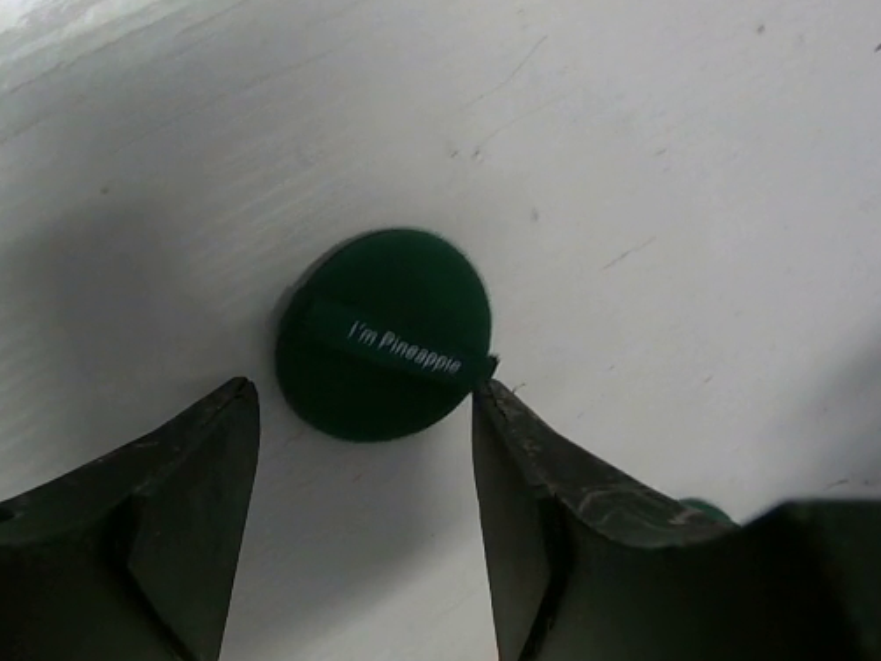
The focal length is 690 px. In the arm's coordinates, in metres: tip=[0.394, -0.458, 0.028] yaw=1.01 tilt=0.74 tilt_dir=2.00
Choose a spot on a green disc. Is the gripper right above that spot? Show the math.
Green disc: pixel (383, 348)
Where the gripper would land: (356, 387)
Error right in the image ≈ 0.006 m
Error up in the image ≈ 0.009 m
Image right, in the arm's axes = (cos(yaw), sin(yaw)) = (cos(1.01), sin(1.01)) = (0.532, 0.847)
Image up, in the arm's axes = (-sin(yaw), cos(yaw)) = (-0.847, 0.532)
Move = error right * image right + error up * image up = 0.006 * (0.532, 0.847) + 0.009 * (-0.847, 0.532) = (-0.004, 0.010) m
Target = tip + move = (0.394, -0.458) + (-0.004, 0.010) = (0.390, -0.448) m
Distance to move = sqrt((-0.004)^2 + 0.010^2) = 0.011 m
Lined up (within 0.02 m)? 0.011 < 0.02, so yes
